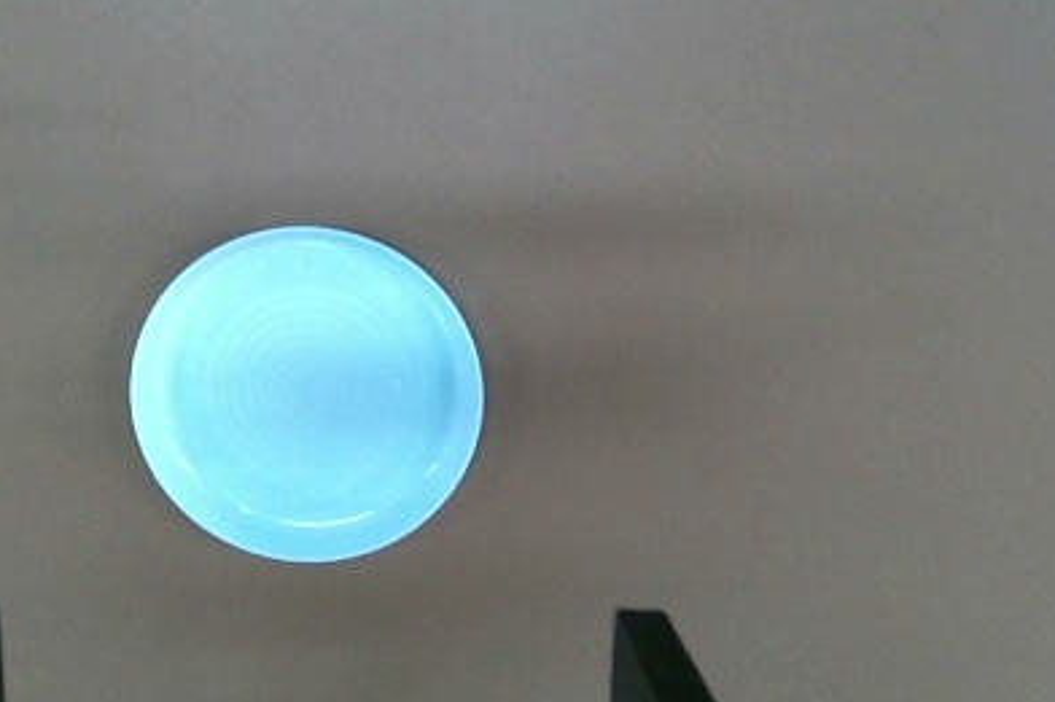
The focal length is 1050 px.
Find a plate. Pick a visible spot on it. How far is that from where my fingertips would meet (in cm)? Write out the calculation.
Where the fingertips would meet: pixel (317, 636), depth: about 16.4 cm
Plate: pixel (305, 380), depth: about 55.9 cm
Ahead = object depth - fingertip depth = 55.9 - 16.4 = 39.5 cm
Right of the fingertips: about -3.2 cm
Down from the fingertips: about 0.6 cm
Total distance = sqrt(ahead^2 + right^2 + down^2) = sqrt(39.5^2 + (-3.2)^2 + 0.6^2) = 39.6 cm
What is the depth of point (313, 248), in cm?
54.4
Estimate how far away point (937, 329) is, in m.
0.545
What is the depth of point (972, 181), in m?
0.529
